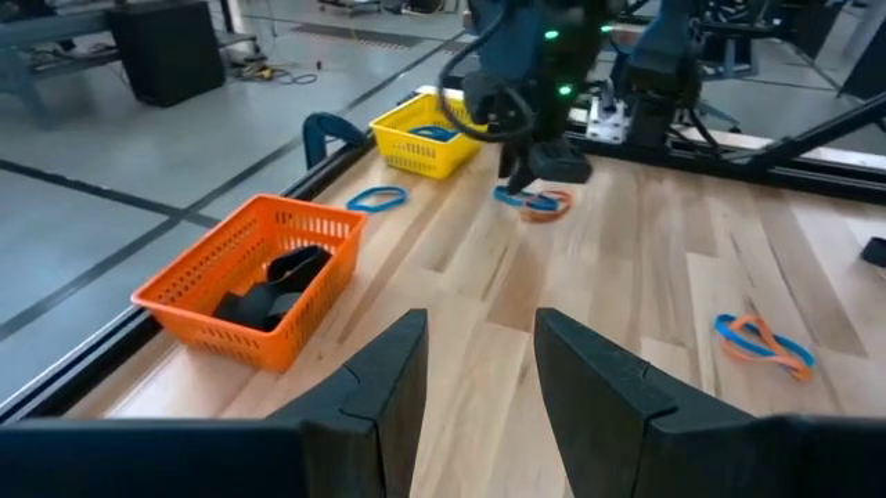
### left or right of the gripper, the orange basket at (274, 226)?
A) left
B) right
A

### Say the depth of the orange basket at (274, 226).
A) 13.4 centimeters
B) 23.7 centimeters
C) 42.1 centimeters
D) 7.5 centimeters
C

